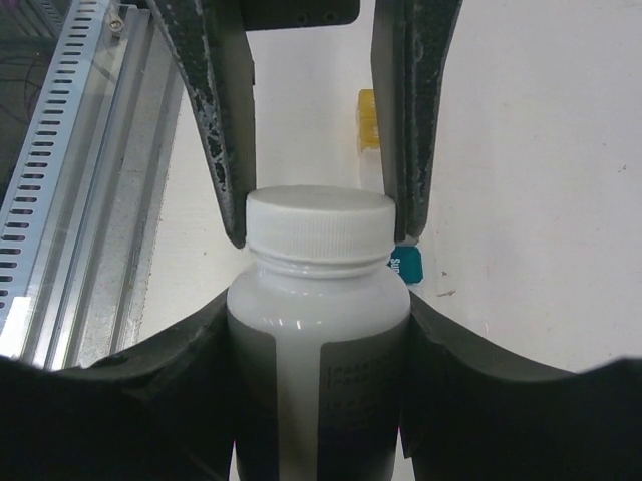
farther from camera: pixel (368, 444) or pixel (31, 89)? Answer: pixel (31, 89)
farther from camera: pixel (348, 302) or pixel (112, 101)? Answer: pixel (112, 101)
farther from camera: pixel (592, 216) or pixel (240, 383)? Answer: pixel (592, 216)
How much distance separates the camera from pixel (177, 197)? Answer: 32.1 centimeters
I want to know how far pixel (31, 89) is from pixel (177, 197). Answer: 18.5 centimeters
